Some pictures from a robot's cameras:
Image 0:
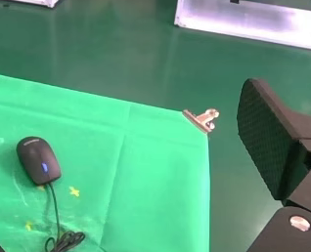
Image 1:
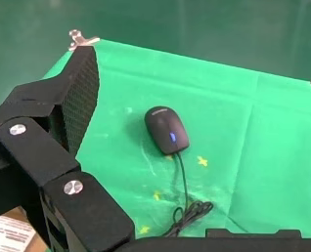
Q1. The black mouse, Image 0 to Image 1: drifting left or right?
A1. Right.

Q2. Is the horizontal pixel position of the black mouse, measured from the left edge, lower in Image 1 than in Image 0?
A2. No.

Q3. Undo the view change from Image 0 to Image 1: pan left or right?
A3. Right.

